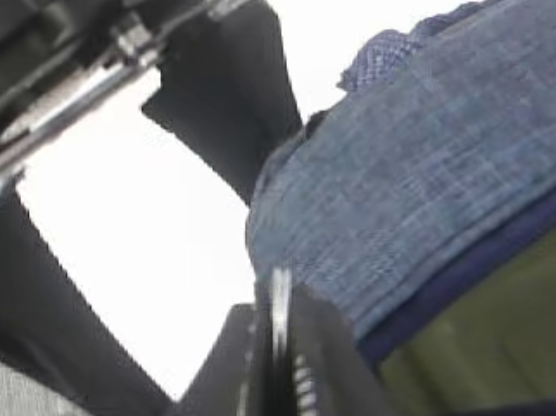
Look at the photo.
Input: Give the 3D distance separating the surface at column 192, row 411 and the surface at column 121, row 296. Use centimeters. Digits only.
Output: 36.5
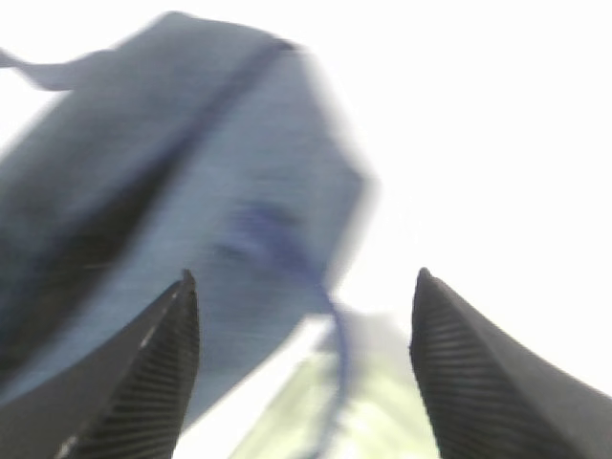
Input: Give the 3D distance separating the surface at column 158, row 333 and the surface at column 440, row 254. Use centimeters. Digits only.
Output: 26.1
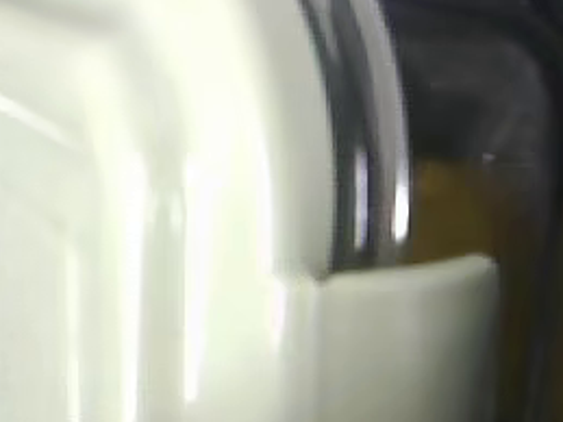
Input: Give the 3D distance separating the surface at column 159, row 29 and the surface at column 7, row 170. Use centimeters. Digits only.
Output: 3.4
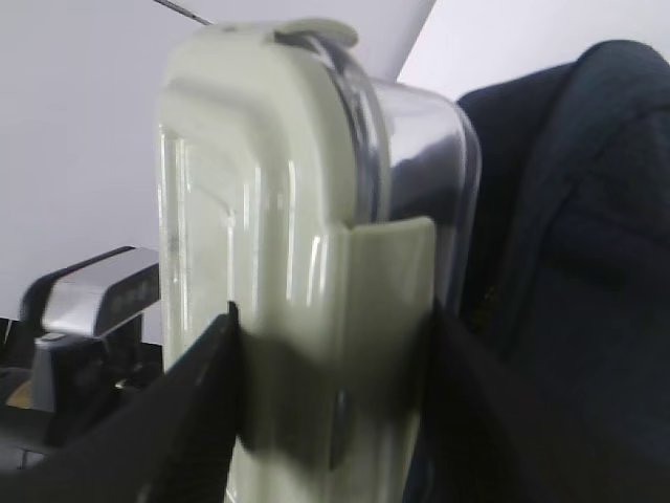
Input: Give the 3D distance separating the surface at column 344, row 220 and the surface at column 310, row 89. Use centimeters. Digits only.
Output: 2.4
